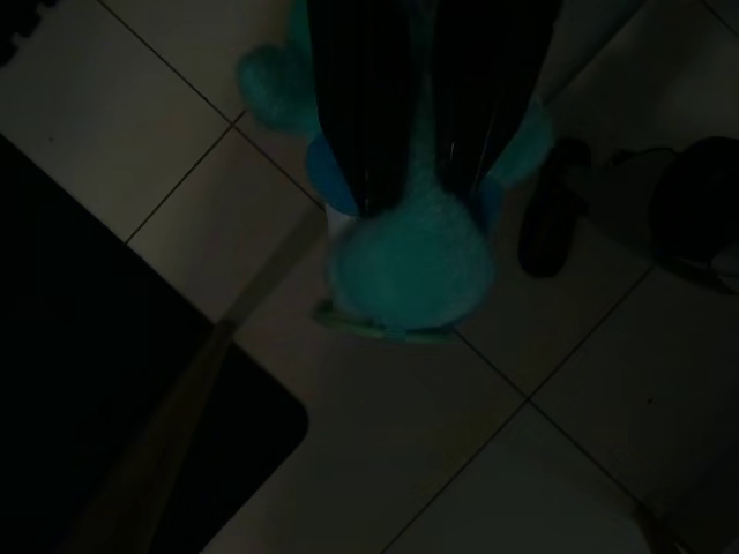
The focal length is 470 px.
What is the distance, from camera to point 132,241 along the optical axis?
2.223 ft

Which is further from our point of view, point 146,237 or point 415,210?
point 146,237

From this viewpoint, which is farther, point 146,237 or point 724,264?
point 146,237

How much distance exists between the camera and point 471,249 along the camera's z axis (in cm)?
9.9

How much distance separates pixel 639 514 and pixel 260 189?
71.2 centimetres

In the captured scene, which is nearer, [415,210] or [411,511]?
[415,210]

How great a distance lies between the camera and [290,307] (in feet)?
2.20

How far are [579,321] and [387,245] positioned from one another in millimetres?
642

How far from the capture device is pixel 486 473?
0.67m

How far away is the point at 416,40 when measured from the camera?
0.08 meters

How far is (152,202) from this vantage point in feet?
2.24

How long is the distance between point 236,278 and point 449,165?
621mm

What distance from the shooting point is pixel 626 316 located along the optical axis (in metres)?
0.66

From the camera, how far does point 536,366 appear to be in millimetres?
665

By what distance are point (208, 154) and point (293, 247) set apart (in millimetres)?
189

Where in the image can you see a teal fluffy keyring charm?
(410, 271)

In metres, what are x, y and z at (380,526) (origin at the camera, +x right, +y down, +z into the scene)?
(0.016, 0.370, 0.676)

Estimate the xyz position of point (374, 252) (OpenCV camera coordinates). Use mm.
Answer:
(1, -4, 98)
